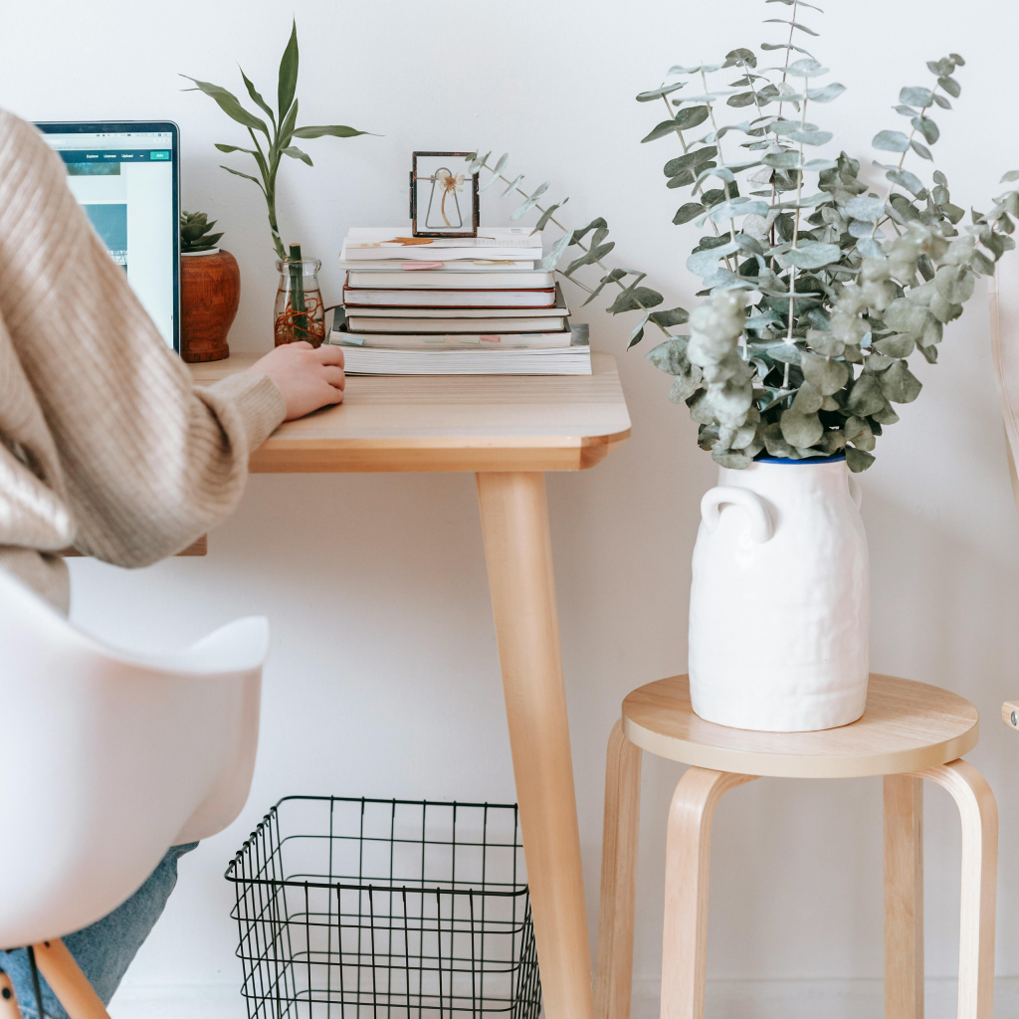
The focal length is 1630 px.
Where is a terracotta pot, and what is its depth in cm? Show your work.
Pixel: (208, 304)
Edges: (202, 359), (213, 249)
Span in pixels = sqrt((213 - 202)^2 + (359 - 249)^2) = 111 px
True span ≈ 11.6 cm
Depth = focal length * true span / span in pixels = 1630 * 11.6 / 111 = 170.3 cm
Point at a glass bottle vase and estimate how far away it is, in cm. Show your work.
Pixel: (299, 303)
Edges: (299, 260), (299, 342)
Span in pixels = 342 - 260 = 82 px
True span ≈ 8.5 cm
Depth = focal length * true span / span in pixels = 1630 * 8.5 / 82 = 169.0 cm
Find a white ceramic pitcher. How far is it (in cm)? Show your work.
Pixel: (779, 598)
Edges: (773, 730), (788, 460)
Span in pixels = sqrt((788 - 773)^2 + (730 - 460)^2) = 270 px
True span ≈ 25.1 cm
Depth = focal length * true span / span in pixels = 1630 * 25.1 / 270 = 151.5 cm
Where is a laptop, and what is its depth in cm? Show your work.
Pixel: (131, 204)
Edges: (101, 122), (178, 348)
Span in pixels = sqrt((178 - 101)^2 + (348 - 122)^2) = 239 px
True span ≈ 24.4 cm
Depth = focal length * true span / span in pixels = 1630 * 24.4 / 239 = 166.4 cm
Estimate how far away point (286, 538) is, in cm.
189.0
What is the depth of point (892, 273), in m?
1.387
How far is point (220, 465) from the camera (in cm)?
131.8
